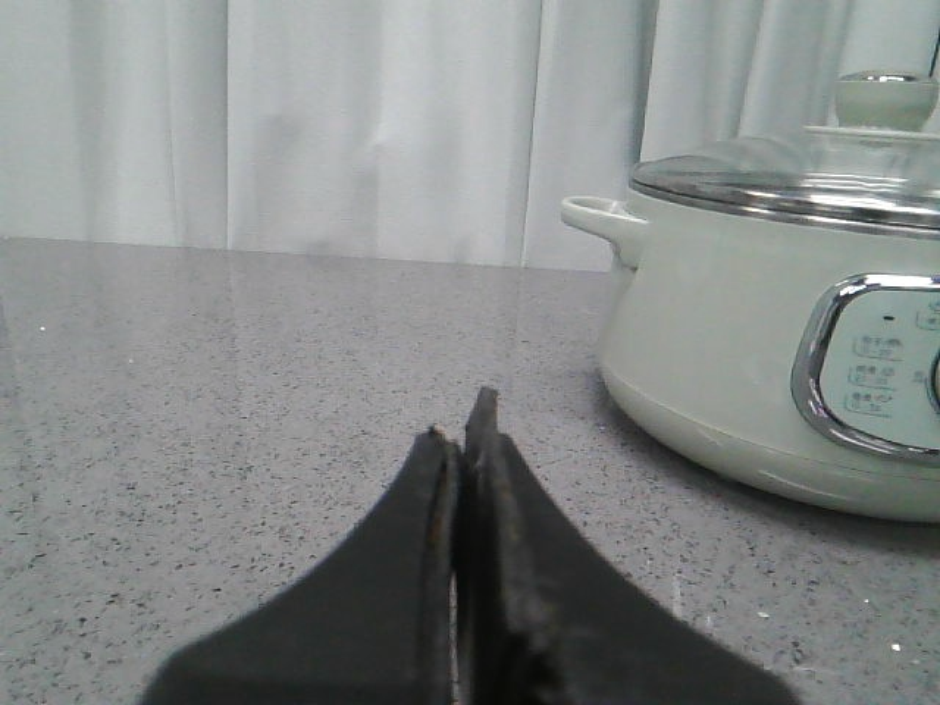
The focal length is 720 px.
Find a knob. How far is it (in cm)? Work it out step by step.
Location: (884, 100)
Edges: (884, 128), (887, 72)
Apparent size = sqrt((887 - 884)^2 + (128 - 72)^2) = 56 px
Physical size: about 2.6 cm
Distance = focal length * physical size / apparent size = 720 * 2.6 / 56 = 33.4 cm
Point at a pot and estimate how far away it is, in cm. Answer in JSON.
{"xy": [764, 369], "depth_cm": 30.6}
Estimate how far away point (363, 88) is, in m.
0.736
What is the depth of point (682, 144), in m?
0.748
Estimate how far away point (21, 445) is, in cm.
35.3
